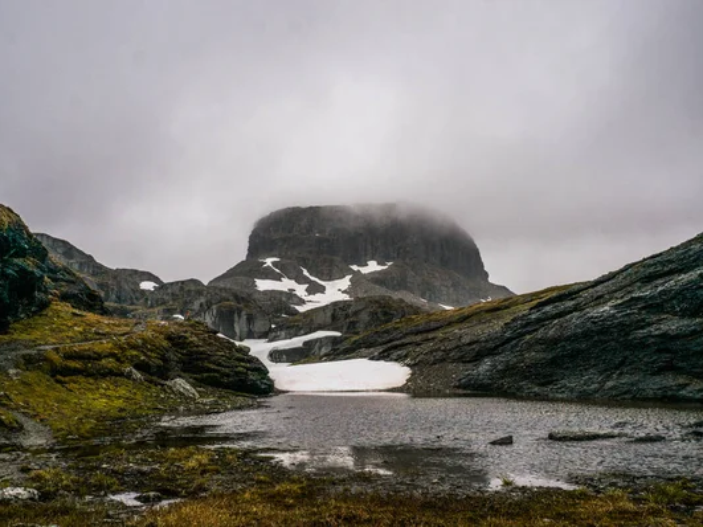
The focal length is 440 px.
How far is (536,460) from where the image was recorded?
26.0 meters

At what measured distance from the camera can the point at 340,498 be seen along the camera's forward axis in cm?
1892

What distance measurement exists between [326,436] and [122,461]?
1613 cm

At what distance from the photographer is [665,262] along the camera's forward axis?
72.8 meters

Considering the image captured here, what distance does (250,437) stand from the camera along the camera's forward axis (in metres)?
36.4

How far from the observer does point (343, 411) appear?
54645 mm

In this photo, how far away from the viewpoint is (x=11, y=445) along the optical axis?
28.5 m

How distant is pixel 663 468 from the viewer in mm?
22927

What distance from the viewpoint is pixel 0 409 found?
34616mm

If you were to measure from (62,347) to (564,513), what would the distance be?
2503 inches

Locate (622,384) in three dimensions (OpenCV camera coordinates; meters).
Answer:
(37.67, 16.84, 61.50)

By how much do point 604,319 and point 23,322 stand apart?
92840 millimetres

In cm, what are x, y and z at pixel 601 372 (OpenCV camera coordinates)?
(3721, 1627, 6584)

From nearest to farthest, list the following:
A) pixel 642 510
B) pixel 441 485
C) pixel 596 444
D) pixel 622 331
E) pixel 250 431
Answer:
pixel 642 510 → pixel 441 485 → pixel 596 444 → pixel 250 431 → pixel 622 331

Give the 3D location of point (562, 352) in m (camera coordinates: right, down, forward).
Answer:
(34.54, 14.70, 72.53)

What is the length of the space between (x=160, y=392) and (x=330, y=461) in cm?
4382

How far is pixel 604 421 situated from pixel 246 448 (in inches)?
1201

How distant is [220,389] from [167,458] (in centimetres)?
5548

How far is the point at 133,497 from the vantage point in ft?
61.8

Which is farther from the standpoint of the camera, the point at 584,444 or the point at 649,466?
the point at 584,444

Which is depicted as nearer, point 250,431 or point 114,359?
point 250,431

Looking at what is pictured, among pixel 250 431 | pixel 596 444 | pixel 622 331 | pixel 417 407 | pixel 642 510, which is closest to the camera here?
pixel 642 510
